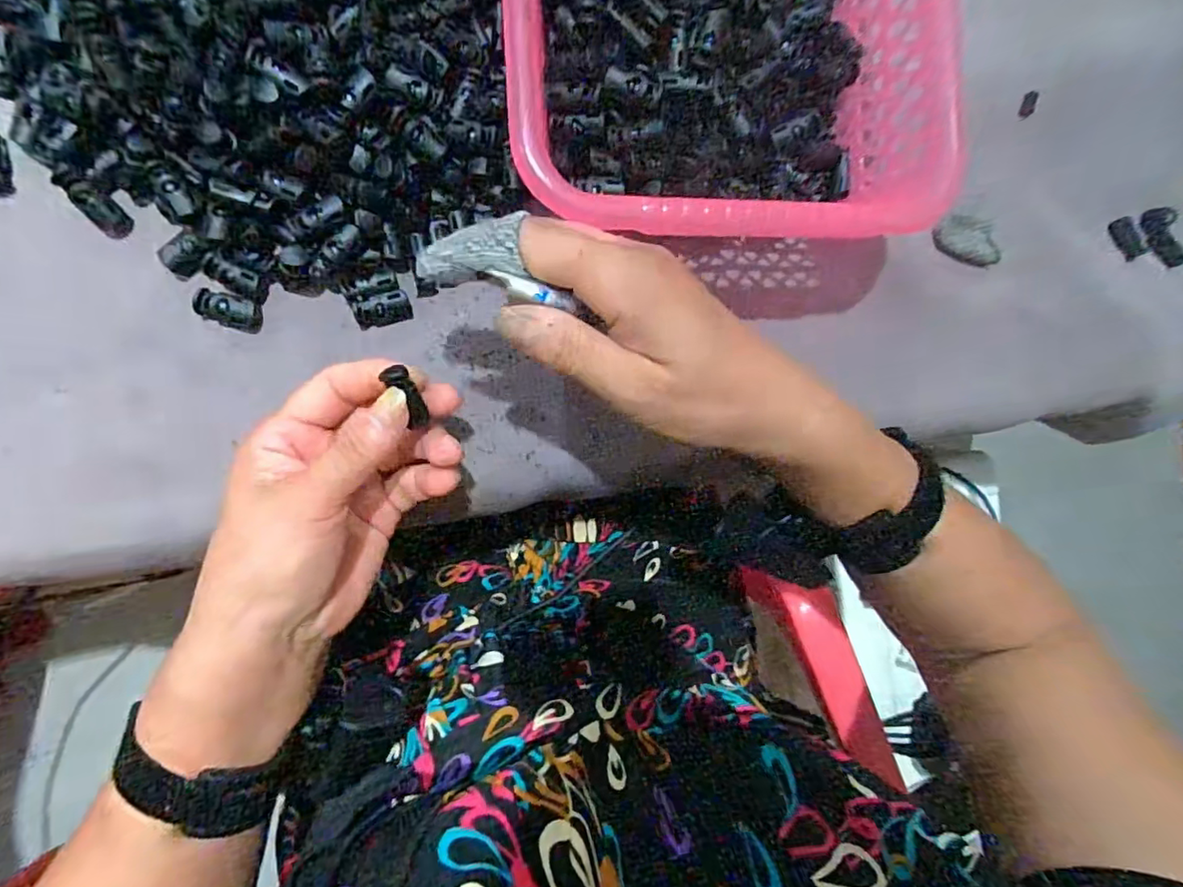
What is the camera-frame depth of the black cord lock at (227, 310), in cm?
27.8
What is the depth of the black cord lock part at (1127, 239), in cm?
39.2
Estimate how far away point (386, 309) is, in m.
0.286
